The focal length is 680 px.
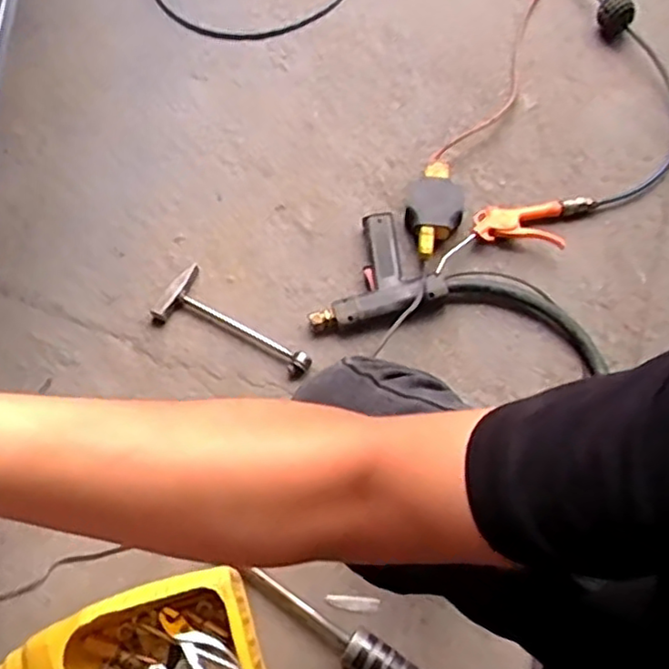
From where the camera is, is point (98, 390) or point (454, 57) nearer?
point (98, 390)

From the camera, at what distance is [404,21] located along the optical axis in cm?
119.7

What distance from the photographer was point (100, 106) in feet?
3.783

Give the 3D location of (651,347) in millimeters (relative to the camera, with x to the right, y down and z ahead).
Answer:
(440, 18, 951)

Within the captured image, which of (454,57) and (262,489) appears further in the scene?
(454,57)

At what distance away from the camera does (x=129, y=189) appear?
42.71 inches

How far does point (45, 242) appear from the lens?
1042mm

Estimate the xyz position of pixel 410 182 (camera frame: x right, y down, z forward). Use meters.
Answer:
(0.116, -0.233, 1.042)

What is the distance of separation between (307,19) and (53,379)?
75.5 centimetres

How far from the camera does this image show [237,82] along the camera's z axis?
3.759 ft

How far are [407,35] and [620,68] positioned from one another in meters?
0.360

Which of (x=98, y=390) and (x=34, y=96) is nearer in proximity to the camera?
(x=98, y=390)

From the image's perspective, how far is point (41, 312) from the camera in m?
1.002

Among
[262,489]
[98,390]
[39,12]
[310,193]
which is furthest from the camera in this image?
[39,12]

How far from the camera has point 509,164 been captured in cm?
107.1

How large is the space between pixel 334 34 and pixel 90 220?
0.542 m

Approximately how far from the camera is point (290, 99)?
3.752 ft

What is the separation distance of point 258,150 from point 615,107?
587mm

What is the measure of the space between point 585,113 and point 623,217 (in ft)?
0.631

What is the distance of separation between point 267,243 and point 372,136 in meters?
0.254

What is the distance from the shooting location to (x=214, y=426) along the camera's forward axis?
0.322m

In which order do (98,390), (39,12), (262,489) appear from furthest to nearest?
1. (39,12)
2. (98,390)
3. (262,489)

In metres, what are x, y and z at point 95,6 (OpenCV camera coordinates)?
(-0.432, -0.591, 1.212)
